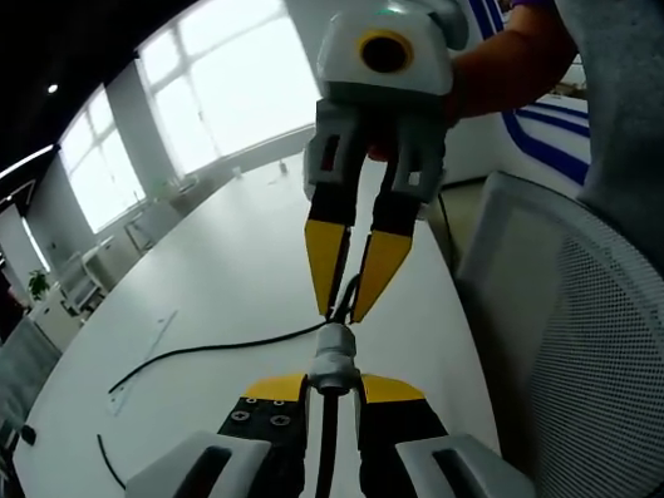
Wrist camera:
- Give me the depth of the gland at x=334, y=360. I need it in mm. No need to be exact.
- about 107 mm
- Can you tell me whether the spot at x=455, y=147 or the spot at x=315, y=262 is closer to the camera?
- the spot at x=315, y=262
- Of the spot at x=370, y=220 and the spot at x=470, y=276, which lies nearer to the camera?
- the spot at x=470, y=276
- Any idea how far the gland at x=334, y=360 is from the spot at x=470, y=276 (mm)? No need to be exact.
- about 299 mm
